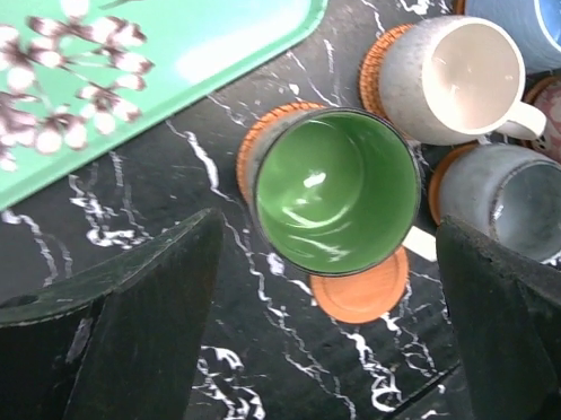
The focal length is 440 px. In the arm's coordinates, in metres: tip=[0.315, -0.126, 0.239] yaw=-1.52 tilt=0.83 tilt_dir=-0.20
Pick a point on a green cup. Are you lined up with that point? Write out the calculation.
Green cup: pixel (338, 189)
Where the gripper would land if lowered straight down: (259, 167)
Offset right in the image ≈ 0.061 m
Offset up in the image ≈ -0.016 m
Image right, in the arm's axes = (cos(yaw), sin(yaw)) = (cos(-1.52), sin(-1.52)) = (0.051, -0.999)
Image up, in the arm's axes = (-sin(yaw), cos(yaw)) = (0.999, 0.051)
Move = offset right * image right + offset up * image up = 0.061 * (0.051, -0.999) + (-0.016) * (0.999, 0.051) = (-0.013, -0.062) m
Goal = tip + move = (0.315, -0.126) + (-0.013, -0.062) = (0.302, -0.188) m
Length of the move = sqrt((-0.013)^2 + (-0.062)^2) = 0.063 m
Lined up (within 0.02 m)? 0.063 >= 0.02, so no
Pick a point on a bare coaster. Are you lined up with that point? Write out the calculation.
Bare coaster: pixel (364, 290)
Where the gripper would land if lowered straight down: (259, 167)
Offset right in the image ≈ 0.090 m
Offset up in the image ≈ -0.109 m
Image right, in the arm's axes = (cos(yaw), sin(yaw)) = (cos(-1.52), sin(-1.52)) = (0.051, -0.999)
Image up, in the arm's axes = (-sin(yaw), cos(yaw)) = (0.999, 0.051)
Move = offset right * image right + offset up * image up = 0.090 * (0.051, -0.999) + (-0.109) * (0.999, 0.051) = (-0.104, -0.095) m
Goal = tip + move = (0.315, -0.126) + (-0.104, -0.095) = (0.211, -0.221) m
Length of the move = sqrt((-0.104)^2 + (-0.095)^2) = 0.141 m
Lined up (within 0.02 m)? 0.141 >= 0.02, so no
